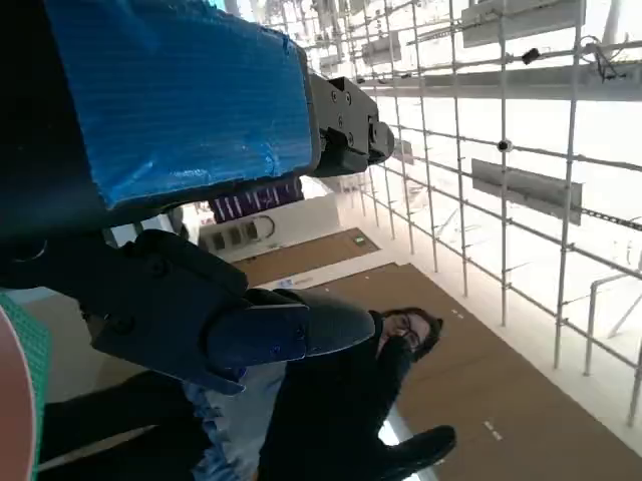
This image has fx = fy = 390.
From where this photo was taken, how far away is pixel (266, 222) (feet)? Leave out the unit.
15.8

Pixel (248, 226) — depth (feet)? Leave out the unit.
15.7

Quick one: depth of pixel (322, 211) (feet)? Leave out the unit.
16.5

